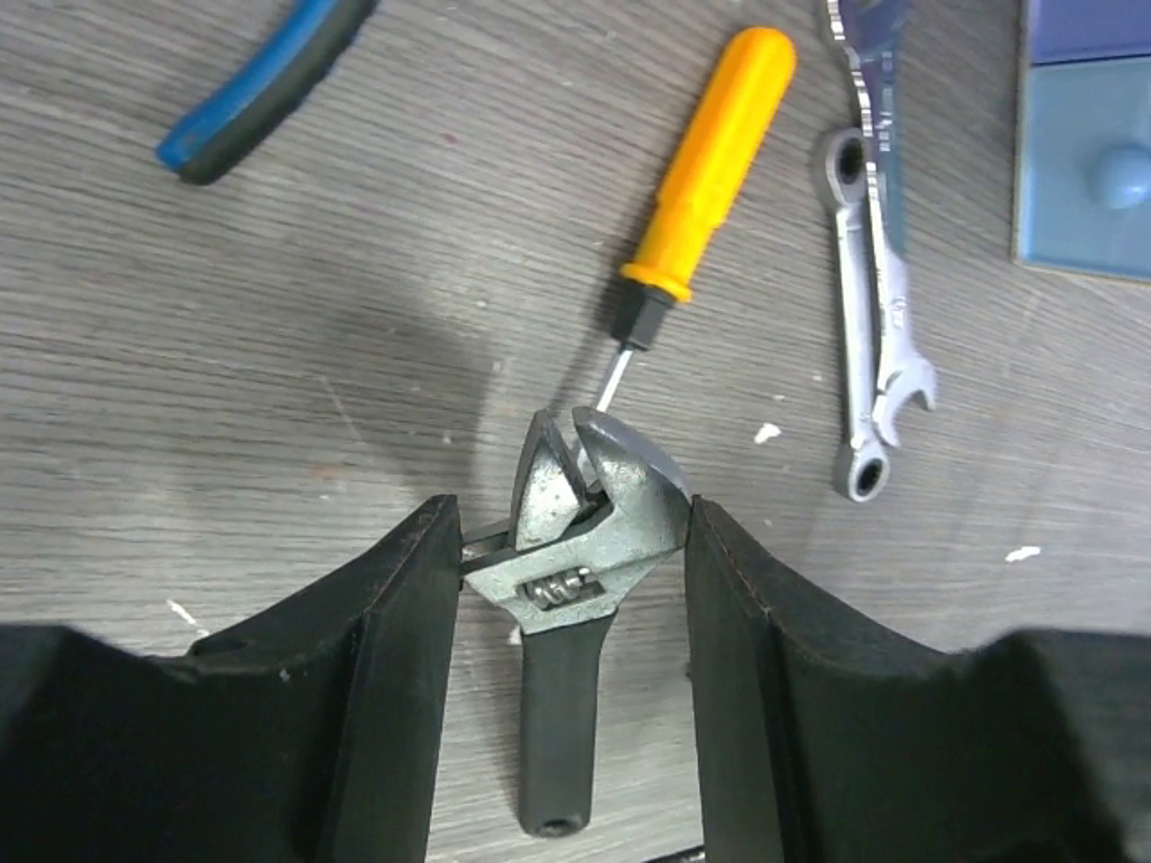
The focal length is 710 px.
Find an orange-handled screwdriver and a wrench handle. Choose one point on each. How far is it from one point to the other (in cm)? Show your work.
Orange-handled screwdriver: at (745, 90), depth ≈ 17.6 cm
Wrench handle: at (562, 657), depth ≈ 17.4 cm
Difference in the image plane ≈ 14.9 cm
Depth difference = 17.6 − 17.4 = 0.2 cm
Distance = √(difference in the image plane² + depth difference²) = √(14.9² + 0.2²) = 14.9 cm
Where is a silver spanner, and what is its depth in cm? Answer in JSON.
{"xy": [840, 178], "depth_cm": 21.2}
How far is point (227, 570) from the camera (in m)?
0.165
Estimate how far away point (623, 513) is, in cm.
14.3
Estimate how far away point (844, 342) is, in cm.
24.3
